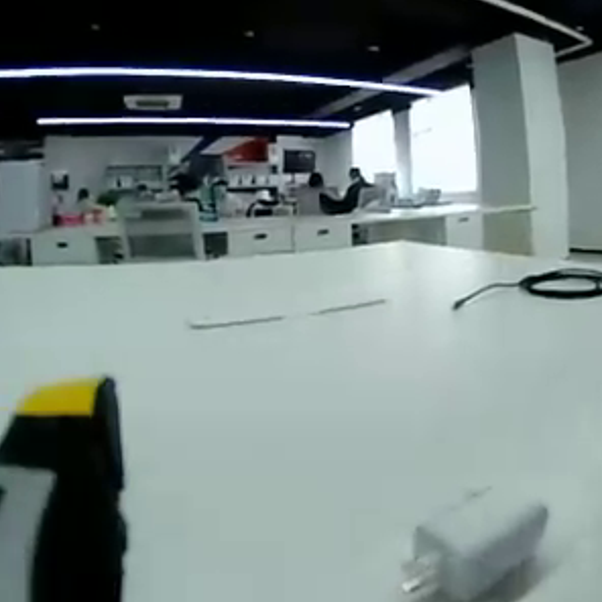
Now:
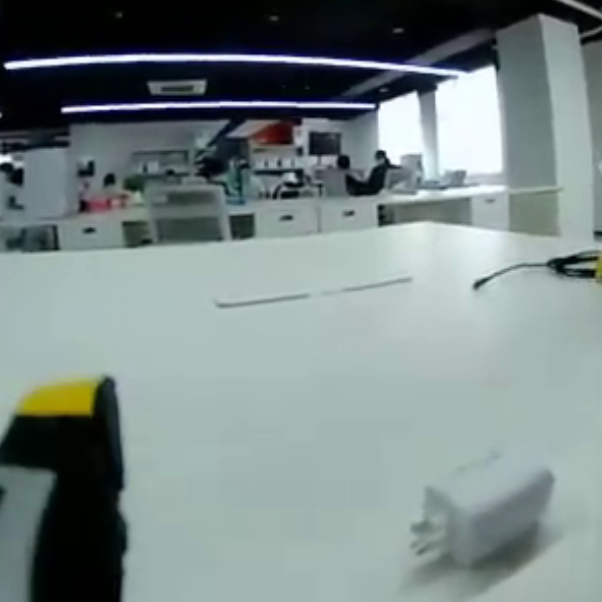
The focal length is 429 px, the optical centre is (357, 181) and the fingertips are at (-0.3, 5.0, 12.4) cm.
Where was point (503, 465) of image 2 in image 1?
[495, 501]
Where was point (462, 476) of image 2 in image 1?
[453, 515]
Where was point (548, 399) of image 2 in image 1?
[534, 425]
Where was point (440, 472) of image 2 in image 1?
[429, 508]
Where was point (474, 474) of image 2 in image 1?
[466, 512]
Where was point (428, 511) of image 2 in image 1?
[418, 550]
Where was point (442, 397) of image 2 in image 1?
[425, 425]
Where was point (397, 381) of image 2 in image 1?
[378, 409]
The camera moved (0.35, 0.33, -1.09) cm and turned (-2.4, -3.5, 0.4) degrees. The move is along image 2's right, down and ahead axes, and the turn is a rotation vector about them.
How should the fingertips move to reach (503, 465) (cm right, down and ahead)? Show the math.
In image 1: (495, 501)
Lens distortion: too large to triangulate
Estimated depth ≈ 14.2 cm
Right of the camera ≈ 6.1 cm
Down from the camera ≈ 11.9 cm
Offset = (right, down, depth) - fingertips = (6.1, 11.9, 14.2) - (-0.3, 5.0, 12.4) = (6.4, 6.9, 1.8) cm
Between the fingers? no
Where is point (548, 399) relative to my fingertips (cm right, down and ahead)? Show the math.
In image 1: (534, 425)
Lens distortion: significant, but it mostly cancels in the depth
With the camera's turn undone = (534, 425) rotated by (2.4, 3.5, -0.4) degrees = (563, 407)
Parallax in x = 563 - 548 = 15 px
Pixels from centre = 563 - 357 = 206 px
Depth = (focal length × move right - pixels from centre × move ahead) / parallax = (429 × 0.35 - 206 × (-1.09)) / 15 = (150.15 - (-224.54)) / 15 = 374.69 / 15 = 25.0 cm
Right of the camera ≈ 13.3 cm
Down from the camera ≈ 15.3 cm
Offset = (right, down, depth) - fingertips = (13.3, 15.3, 25.0) - (-0.3, 5.0, 12.4) = (13.6, 10.3, 12.6) cm
Between the fingers? no
